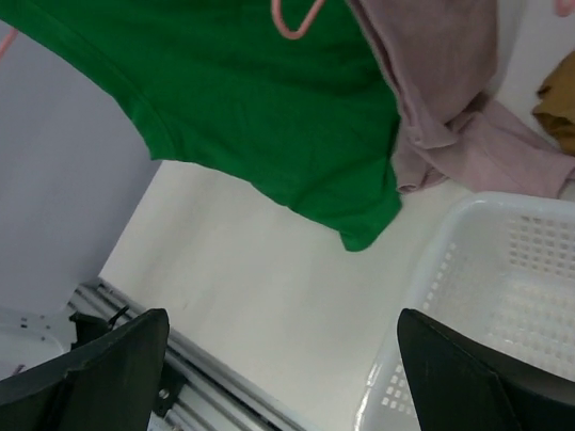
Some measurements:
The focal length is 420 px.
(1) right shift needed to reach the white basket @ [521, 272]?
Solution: yes
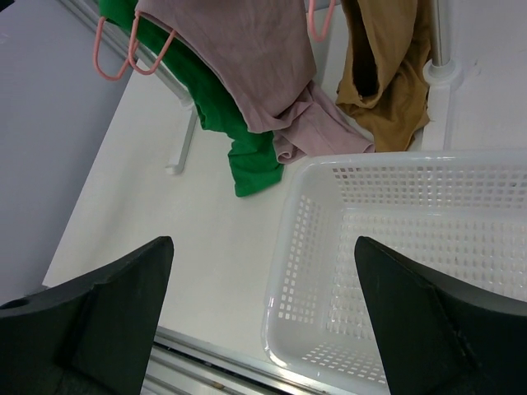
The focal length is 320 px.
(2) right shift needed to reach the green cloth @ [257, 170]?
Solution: no
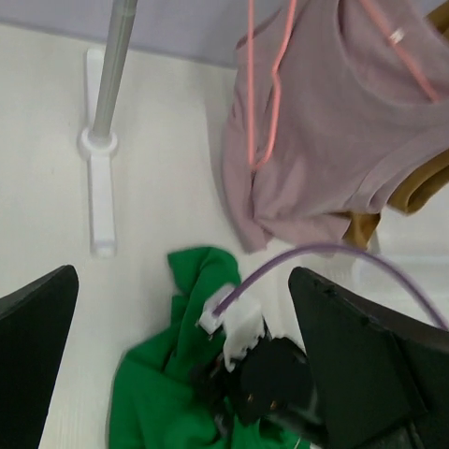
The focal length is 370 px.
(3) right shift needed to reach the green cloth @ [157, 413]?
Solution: no
